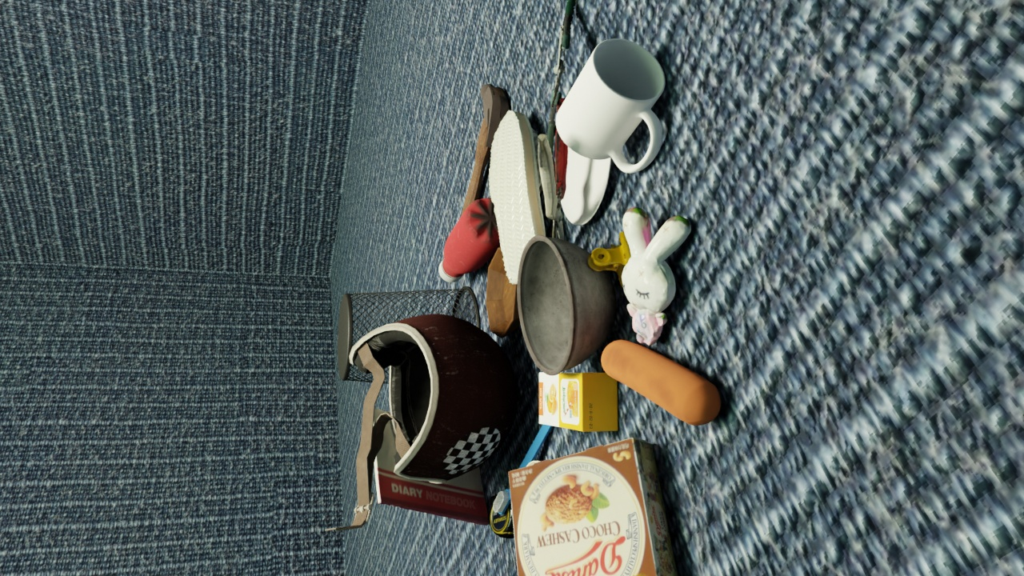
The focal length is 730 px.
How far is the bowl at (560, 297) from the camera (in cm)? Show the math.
Opposite edges: (557, 238), (557, 374)
Real size across the view ~ 14.2 cm
Apparent size = 374 - 238 = 136 px
Distance from the camera = focal length * real size / apparent size = 730 * 14.2 / 136 = 76.2 cm
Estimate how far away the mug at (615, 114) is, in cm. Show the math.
Opposite edges: (623, 39), (623, 172)
Real size across the view ~ 12.8 cm
Apparent size = 172 - 39 = 133 px
Distance from the camera = focal length * real size / apparent size = 730 * 12.8 / 133 = 70.3 cm
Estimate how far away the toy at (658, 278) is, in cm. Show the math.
Opposite edges: (672, 216), (649, 345)
Real size across the view ~ 11.7 cm
Apparent size = sqrt((672 - 649)**2 + (345 - 216)**2) = 131 px
Distance from the camera = focal length * real size / apparent size = 730 * 11.7 / 131 = 65.2 cm
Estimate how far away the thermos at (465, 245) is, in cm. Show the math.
Opposite edges: (491, 201), (444, 280)
Real size across the view ~ 14.4 cm
Apparent size = sqrt((491 - 444)**2 + (280 - 201)**2) = 92 px
Distance from the camera = focal length * real size / apparent size = 730 * 14.4 / 92 = 114.3 cm
